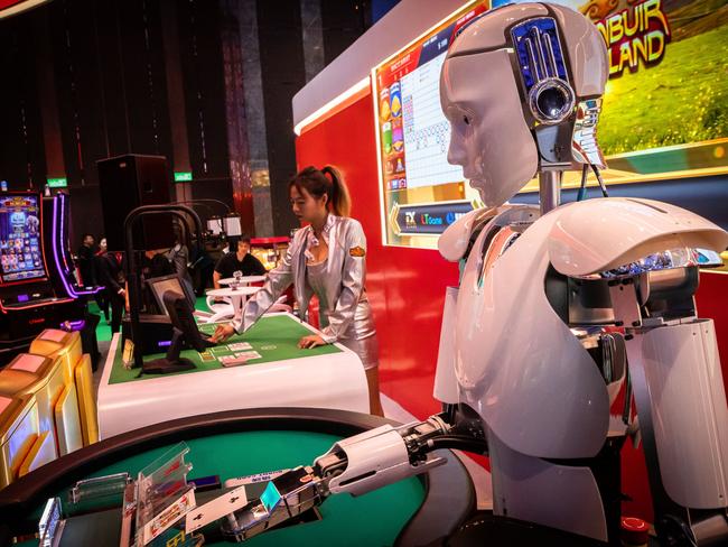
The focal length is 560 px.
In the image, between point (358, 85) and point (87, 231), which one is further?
point (87, 231)

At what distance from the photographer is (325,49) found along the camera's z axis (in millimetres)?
10695

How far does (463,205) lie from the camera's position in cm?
308

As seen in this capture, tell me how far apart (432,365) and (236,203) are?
8.65 metres

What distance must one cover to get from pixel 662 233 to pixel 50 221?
592 cm

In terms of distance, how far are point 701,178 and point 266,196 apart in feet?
33.0

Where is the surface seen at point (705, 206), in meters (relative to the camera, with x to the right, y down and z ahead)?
(1.04, -0.20, 1.71)

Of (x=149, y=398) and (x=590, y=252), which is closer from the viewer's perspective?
(x=590, y=252)

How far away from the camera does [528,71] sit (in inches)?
37.6

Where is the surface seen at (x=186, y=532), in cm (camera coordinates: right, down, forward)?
(-26, 38, 83)

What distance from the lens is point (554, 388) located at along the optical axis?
2.81 ft

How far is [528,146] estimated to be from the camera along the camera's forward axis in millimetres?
988

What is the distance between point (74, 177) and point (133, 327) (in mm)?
10472

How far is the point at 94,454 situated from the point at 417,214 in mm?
2625

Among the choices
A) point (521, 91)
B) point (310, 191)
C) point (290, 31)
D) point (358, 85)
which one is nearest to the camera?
point (521, 91)

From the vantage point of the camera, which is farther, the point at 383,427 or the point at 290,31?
the point at 290,31

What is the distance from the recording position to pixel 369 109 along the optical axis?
4.23 metres

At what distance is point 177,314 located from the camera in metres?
2.06

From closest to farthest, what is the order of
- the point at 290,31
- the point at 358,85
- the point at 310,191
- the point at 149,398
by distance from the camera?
the point at 149,398
the point at 310,191
the point at 358,85
the point at 290,31

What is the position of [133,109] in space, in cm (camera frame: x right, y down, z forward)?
(-448, -320, 1094)

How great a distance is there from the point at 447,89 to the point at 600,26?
130cm

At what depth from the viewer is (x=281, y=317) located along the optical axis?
3012 mm

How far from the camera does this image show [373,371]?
281 cm
